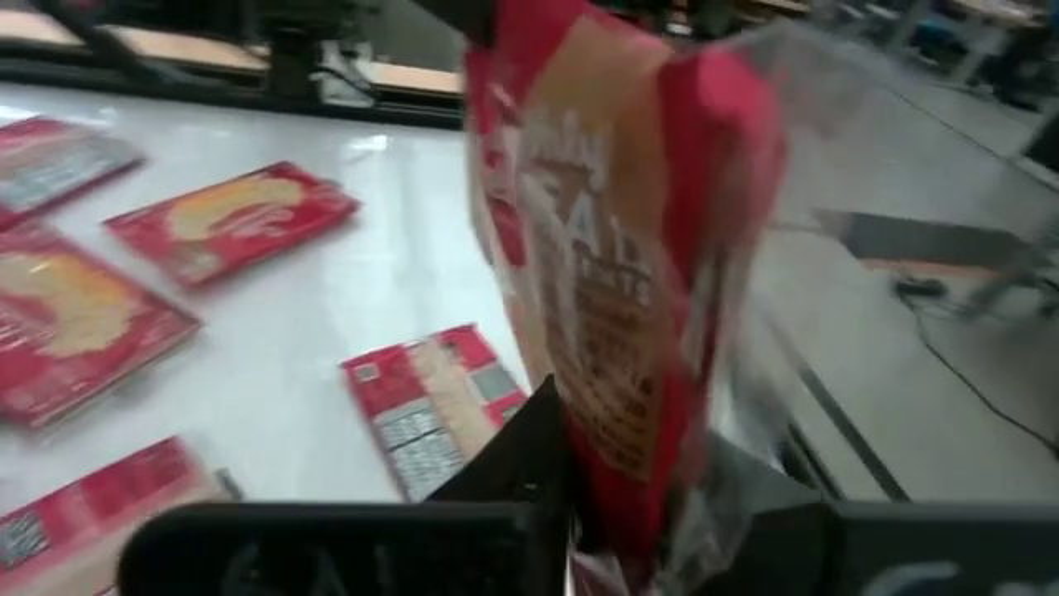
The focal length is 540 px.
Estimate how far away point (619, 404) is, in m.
0.069
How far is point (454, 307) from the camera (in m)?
0.429
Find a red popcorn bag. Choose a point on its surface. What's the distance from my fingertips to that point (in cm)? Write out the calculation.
Where the fingertips would meet: pixel (584, 394), depth ≈ 10.9 cm
Red popcorn bag: pixel (219, 229), depth ≈ 41.0 cm
Ahead = object depth − fingertip depth = 41.0 − 10.9 = 30.1 cm
Right of the fingertips ≈ -25.1 cm
Down from the fingertips ≈ -7.5 cm
Total distance = √(ahead² + right² + down²) = √(30.1² + (-25.1)² + (-7.5)²) = 39.9 cm
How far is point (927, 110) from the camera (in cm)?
430.8
